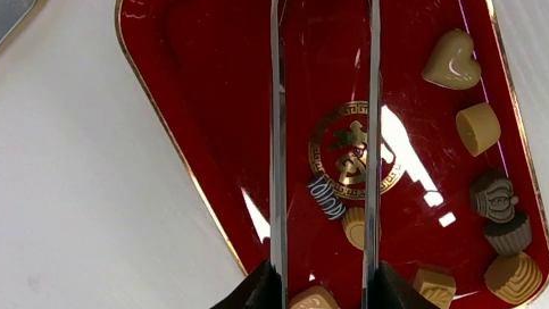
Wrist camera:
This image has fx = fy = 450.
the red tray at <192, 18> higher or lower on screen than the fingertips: higher
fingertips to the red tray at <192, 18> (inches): 6
